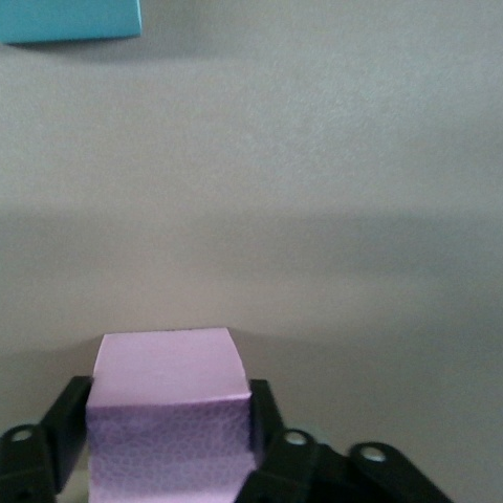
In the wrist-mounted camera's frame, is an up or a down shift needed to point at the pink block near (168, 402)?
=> Up.
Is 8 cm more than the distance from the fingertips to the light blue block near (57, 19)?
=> No.
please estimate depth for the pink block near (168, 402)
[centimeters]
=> 13.1 cm.
